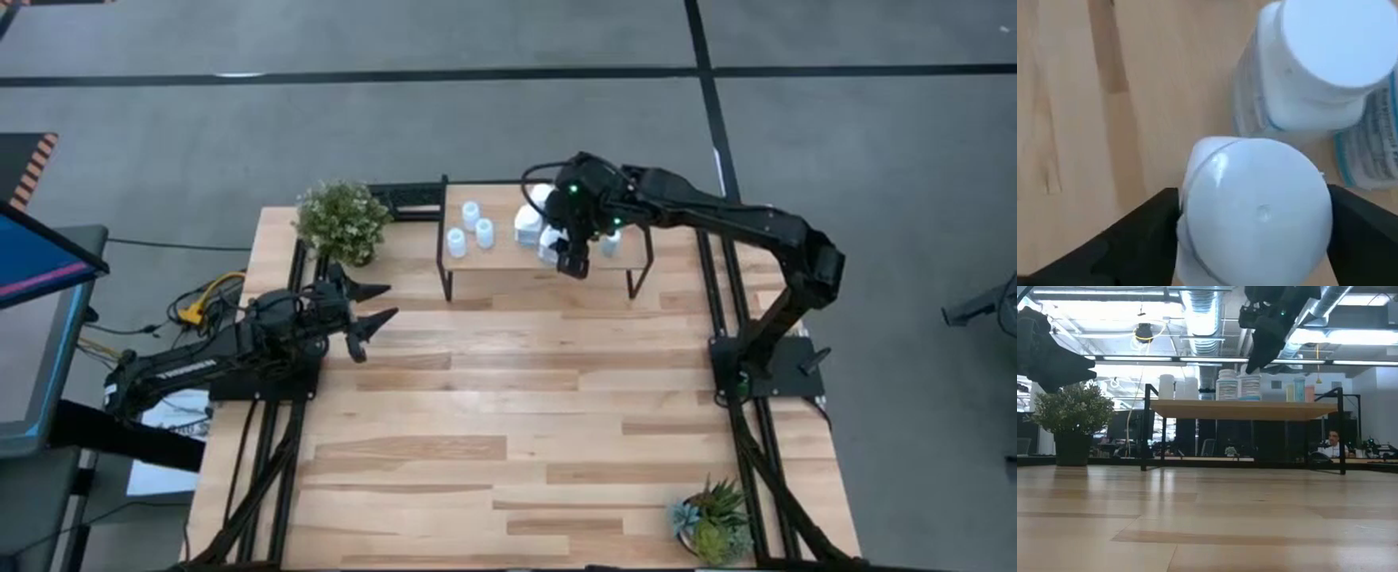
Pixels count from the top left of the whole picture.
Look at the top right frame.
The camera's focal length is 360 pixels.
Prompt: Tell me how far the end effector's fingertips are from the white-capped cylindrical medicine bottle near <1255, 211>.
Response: 19 mm

